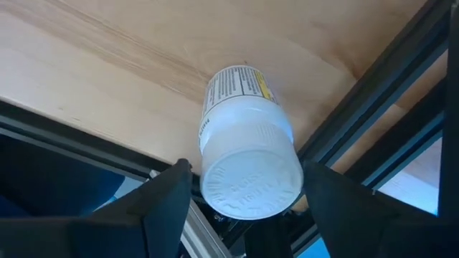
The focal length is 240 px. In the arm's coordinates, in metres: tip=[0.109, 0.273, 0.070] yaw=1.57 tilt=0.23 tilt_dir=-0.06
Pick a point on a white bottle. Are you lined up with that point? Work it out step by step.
White bottle: pixel (247, 150)
Spot straight below the gripper: (251, 168)
Gap right in the image ≈ -0.004 m
Gap up in the image ≈ 0.023 m
Image right, in the arm's axes = (cos(yaw), sin(yaw)) = (cos(1.57), sin(1.57)) = (0.001, 1.000)
Image up, in the arm's axes = (-sin(yaw), cos(yaw)) = (-1.000, 0.001)
Move = gap right * image right + gap up * image up = -0.004 * (0.001, 1.000) + 0.023 * (-1.000, 0.001) = (-0.023, -0.004) m
New position = tip + move = (0.109, 0.273) + (-0.023, -0.004) = (0.086, 0.269) m
Distance to move = sqrt((-0.023)^2 + (-0.004)^2) = 0.023 m
Lined up (within 0.02 m)? 0.023 >= 0.02, so no
